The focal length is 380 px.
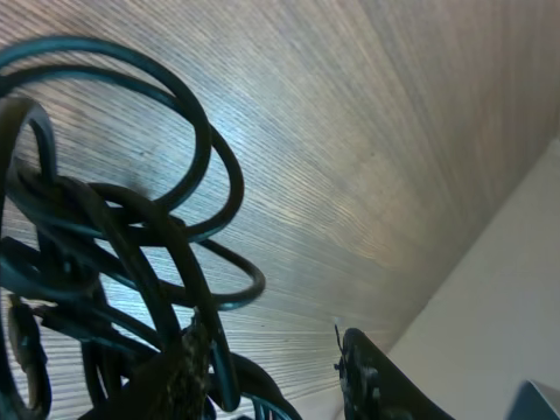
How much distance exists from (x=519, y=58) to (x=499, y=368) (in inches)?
22.26

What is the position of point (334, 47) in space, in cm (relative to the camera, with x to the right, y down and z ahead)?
(3.6, -10.7, 24.8)

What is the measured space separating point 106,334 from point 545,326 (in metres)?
0.797

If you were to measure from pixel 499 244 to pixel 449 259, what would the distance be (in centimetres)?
12.7

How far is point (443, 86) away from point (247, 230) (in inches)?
9.42

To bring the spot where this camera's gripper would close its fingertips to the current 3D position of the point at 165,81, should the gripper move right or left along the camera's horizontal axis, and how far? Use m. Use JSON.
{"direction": "left", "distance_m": 0.054}

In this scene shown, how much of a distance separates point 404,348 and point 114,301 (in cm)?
71.8

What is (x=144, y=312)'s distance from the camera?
0.883ft

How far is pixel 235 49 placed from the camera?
0.667 feet

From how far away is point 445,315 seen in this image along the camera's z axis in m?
0.785

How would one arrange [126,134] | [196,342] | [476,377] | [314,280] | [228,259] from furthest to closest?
[476,377], [314,280], [228,259], [126,134], [196,342]

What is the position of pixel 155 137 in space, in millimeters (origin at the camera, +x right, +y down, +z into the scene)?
(-66, -39, 202)

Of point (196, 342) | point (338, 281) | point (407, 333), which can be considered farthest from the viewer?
point (407, 333)

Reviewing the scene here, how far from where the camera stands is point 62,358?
242 mm

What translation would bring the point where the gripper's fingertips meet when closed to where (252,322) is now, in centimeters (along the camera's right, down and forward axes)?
(-2.6, 7.7, 27.9)

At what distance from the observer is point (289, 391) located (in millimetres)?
557

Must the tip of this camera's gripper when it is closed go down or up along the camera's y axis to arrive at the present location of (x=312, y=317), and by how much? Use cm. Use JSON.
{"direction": "down", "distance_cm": 9.8}

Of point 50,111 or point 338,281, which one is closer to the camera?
point 50,111

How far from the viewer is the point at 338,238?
0.394 meters

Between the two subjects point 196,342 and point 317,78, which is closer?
point 196,342

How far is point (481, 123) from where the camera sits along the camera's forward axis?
47.2 centimetres

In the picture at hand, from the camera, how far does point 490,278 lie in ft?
2.494

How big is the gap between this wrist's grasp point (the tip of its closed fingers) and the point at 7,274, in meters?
0.108

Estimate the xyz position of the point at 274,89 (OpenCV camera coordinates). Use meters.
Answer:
(-0.003, -0.075, 0.235)

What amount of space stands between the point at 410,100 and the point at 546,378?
2.080 ft

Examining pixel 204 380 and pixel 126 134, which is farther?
pixel 126 134

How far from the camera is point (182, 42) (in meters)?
0.183
